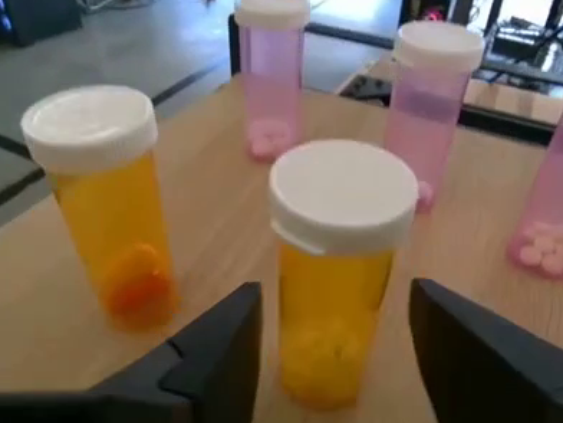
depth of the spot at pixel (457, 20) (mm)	1635
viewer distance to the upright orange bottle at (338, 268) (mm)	78
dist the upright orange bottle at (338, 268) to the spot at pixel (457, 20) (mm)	1807
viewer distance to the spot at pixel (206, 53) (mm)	2703
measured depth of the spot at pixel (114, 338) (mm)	126
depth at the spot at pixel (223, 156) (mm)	197
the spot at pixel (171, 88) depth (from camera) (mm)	2360
